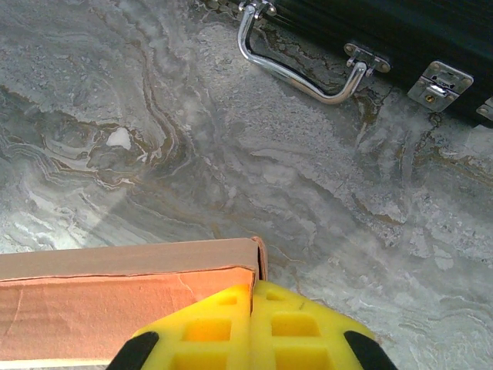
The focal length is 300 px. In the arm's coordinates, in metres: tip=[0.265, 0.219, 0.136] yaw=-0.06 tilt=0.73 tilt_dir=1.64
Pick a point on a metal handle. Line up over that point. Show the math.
Metal handle: at (281, 71)
Going straight down, the gripper lands at: (271, 284)
Error right in the picture ≈ 0.015 m
Error up in the picture ≈ 0.159 m
Picture right, in the arm's axes = (cos(yaw), sin(yaw)) = (cos(-0.06), sin(-0.06)) = (0.998, -0.060)
Picture up, in the arm's axes = (-sin(yaw), cos(yaw)) = (0.060, 0.998)
Move = error right * picture right + error up * picture up = 0.015 * (0.998, -0.060) + 0.159 * (0.060, 0.998) = (0.025, 0.158) m
Target = tip + move = (0.265, 0.219) + (0.025, 0.158) = (0.290, 0.377) m
Distance to move = sqrt(0.025^2 + 0.158^2) = 0.160 m
Lined up before moving (within 0.02 m)? 0.160 >= 0.02, so no
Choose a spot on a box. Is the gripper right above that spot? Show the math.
Box: at (72, 304)
Going straight down, the gripper lands at: (271, 284)
Error right in the picture ≈ -0.064 m
Error up in the picture ≈ -0.002 m
Picture right, in the arm's axes = (cos(yaw), sin(yaw)) = (cos(-0.06), sin(-0.06)) = (0.998, -0.060)
Picture up, in the arm's axes = (-sin(yaw), cos(yaw)) = (0.060, 0.998)
Move = error right * picture right + error up * picture up = -0.064 * (0.998, -0.060) + (-0.002) * (0.060, 0.998) = (-0.064, 0.002) m
Target = tip + move = (0.265, 0.219) + (-0.064, 0.002) = (0.201, 0.221) m
Distance to move = sqrt((-0.064)^2 + 0.002^2) = 0.064 m
Lined up (within 0.02 m)? 0.064 >= 0.02, so no
